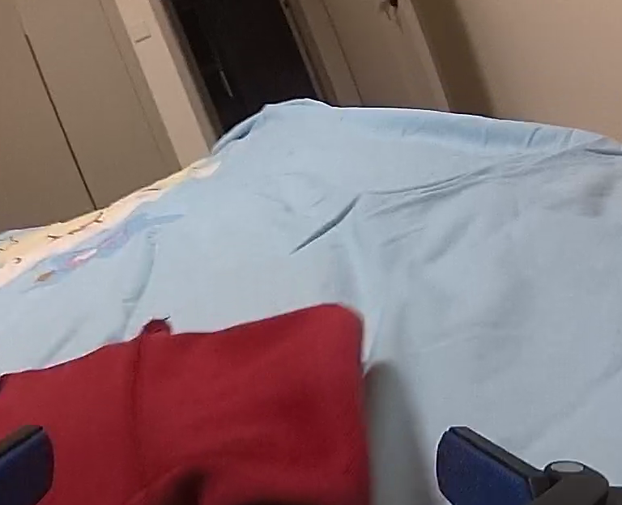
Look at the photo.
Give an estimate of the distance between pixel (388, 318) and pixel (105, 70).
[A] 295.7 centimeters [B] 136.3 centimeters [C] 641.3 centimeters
A
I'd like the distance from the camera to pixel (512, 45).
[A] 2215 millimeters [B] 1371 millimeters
A
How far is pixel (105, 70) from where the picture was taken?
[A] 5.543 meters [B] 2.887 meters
B
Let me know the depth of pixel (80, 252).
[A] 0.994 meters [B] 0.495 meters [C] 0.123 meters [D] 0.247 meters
A
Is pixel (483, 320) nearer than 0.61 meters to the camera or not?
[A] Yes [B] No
A
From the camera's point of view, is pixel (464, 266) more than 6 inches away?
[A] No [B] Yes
B
